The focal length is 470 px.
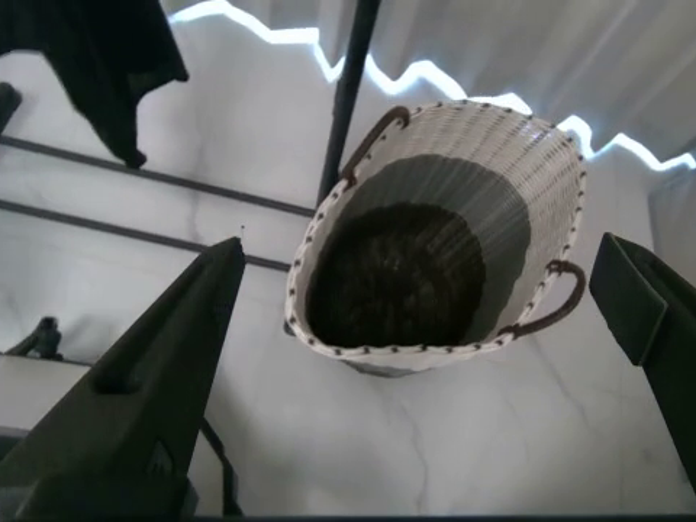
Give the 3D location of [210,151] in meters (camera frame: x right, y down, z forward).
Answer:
(-0.311, -0.251, 1.105)

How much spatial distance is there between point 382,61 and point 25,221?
0.93m

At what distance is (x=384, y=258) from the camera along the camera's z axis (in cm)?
107.5

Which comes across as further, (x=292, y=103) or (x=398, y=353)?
(x=292, y=103)

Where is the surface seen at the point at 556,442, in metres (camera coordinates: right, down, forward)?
(0.451, 0.394, 0.985)

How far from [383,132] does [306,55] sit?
77.5 centimetres

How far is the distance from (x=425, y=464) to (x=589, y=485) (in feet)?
1.22

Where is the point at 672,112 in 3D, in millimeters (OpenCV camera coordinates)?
(895, -412, 1225)

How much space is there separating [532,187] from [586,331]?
473mm

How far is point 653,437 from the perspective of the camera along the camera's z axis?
1.02 metres

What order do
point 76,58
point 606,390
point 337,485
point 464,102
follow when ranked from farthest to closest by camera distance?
point 606,390
point 337,485
point 464,102
point 76,58

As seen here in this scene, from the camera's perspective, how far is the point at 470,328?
87.6 centimetres

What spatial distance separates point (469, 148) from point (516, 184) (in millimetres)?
119

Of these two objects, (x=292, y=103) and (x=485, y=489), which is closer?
(x=485, y=489)

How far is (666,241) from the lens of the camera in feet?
3.97

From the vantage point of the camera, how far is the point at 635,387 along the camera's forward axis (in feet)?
3.47

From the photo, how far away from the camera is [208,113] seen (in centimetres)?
113.9

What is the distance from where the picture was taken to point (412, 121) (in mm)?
656

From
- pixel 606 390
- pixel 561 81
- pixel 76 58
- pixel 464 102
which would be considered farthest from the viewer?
pixel 561 81

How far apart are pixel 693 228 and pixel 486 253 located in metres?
0.65

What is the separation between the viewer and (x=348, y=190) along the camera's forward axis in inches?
24.90

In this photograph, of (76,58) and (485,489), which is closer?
(76,58)

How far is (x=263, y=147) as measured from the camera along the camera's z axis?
3.710 ft
